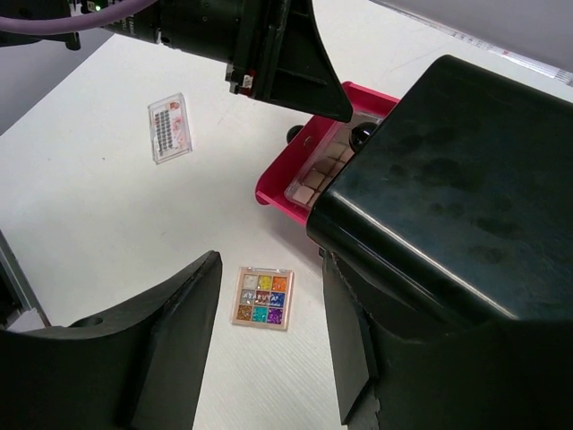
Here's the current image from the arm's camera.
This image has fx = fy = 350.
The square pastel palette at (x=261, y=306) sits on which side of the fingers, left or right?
Left
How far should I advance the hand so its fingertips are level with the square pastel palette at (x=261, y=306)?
10.4 cm
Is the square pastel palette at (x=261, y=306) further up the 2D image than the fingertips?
No
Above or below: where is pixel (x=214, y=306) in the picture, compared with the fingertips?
Below
